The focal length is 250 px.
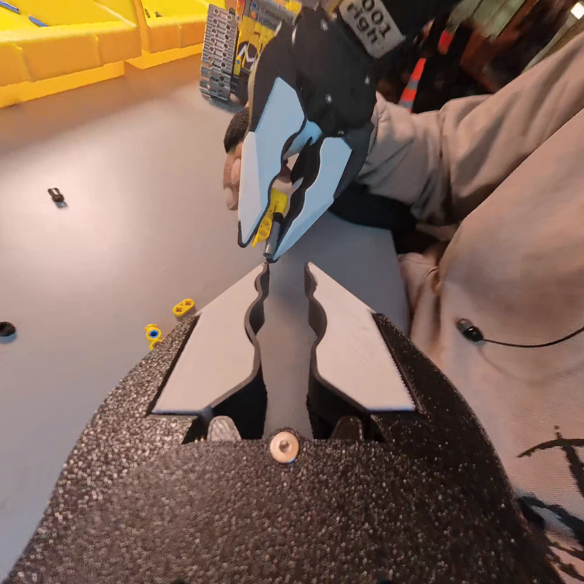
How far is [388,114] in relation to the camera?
0.864 feet

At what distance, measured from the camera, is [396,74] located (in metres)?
3.568

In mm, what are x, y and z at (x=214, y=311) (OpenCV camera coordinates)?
(-31, 8, 97)

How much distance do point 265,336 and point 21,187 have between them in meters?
0.208

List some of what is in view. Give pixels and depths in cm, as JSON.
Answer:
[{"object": "axle", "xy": [272, 235], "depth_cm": 15.5}]

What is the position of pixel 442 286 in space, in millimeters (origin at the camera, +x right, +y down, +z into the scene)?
(153, -6, 249)

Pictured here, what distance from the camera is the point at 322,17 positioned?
15.6 cm

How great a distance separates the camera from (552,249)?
184mm

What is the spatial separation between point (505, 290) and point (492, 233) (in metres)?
0.056

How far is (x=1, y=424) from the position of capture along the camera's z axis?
0.377 feet

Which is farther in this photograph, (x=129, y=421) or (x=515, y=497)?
(x=515, y=497)

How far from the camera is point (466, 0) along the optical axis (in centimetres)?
345.5

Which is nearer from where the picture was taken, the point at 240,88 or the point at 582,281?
the point at 582,281

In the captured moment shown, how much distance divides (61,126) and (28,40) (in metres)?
0.055

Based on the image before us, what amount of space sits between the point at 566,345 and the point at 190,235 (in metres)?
0.285

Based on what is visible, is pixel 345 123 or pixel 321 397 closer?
pixel 321 397

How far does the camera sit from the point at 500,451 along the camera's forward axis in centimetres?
16.7

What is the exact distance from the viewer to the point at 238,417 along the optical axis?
7.1cm
